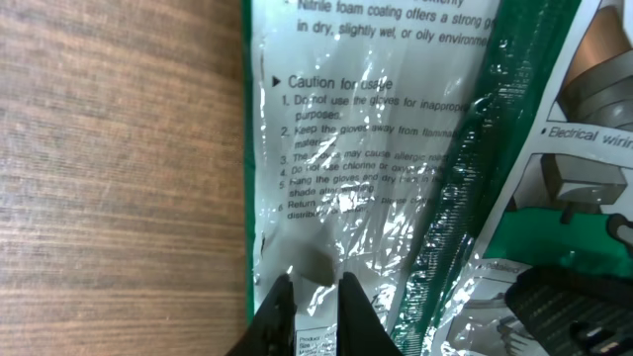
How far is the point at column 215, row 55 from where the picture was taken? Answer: 0.07 m
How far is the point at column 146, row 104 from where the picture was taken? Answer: 0.07 m
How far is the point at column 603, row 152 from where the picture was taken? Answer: 0.09 m
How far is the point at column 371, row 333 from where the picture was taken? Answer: 0.06 m
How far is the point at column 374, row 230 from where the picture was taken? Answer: 0.10 m
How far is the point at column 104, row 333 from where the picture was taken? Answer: 0.10 m
